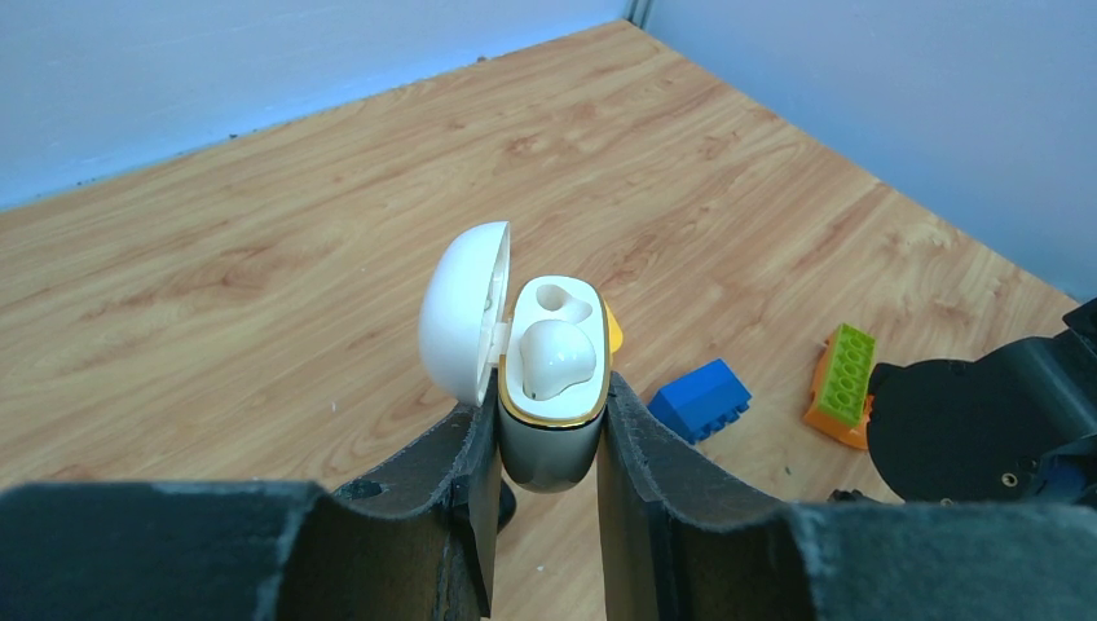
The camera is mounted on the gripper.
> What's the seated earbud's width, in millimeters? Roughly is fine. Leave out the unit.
14
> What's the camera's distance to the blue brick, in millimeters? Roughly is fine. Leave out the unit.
405
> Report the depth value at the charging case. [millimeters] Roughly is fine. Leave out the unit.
101
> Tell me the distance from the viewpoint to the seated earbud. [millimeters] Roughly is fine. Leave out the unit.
109
